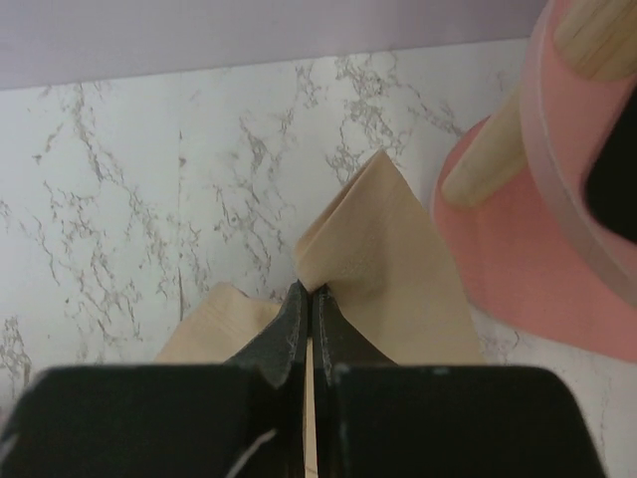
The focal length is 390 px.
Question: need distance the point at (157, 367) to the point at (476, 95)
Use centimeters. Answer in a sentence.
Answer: I'd say 36.0 cm.

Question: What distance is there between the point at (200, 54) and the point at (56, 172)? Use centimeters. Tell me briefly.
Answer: 17.2 cm or so.

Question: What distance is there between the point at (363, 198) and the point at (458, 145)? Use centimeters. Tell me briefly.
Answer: About 18.5 cm.

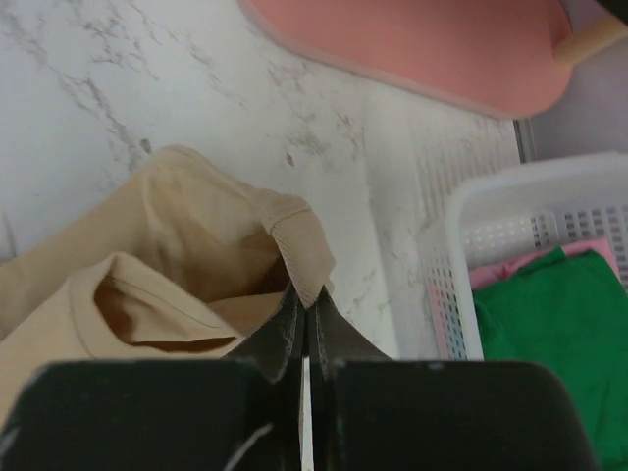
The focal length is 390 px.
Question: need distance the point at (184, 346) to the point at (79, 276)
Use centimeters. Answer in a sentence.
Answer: I'd say 6.8 cm.

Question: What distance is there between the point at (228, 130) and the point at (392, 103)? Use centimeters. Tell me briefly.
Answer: 17.7 cm or so.

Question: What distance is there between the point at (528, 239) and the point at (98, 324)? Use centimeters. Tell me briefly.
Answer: About 43.8 cm.

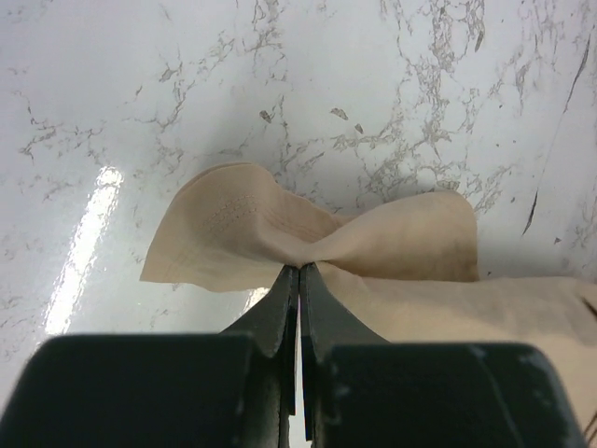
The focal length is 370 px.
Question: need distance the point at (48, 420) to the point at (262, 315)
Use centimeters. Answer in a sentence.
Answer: I'd say 6.3 cm.

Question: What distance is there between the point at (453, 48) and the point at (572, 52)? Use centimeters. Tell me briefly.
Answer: 16.0 cm or so.

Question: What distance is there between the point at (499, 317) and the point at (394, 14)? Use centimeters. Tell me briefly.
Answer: About 27.6 cm.

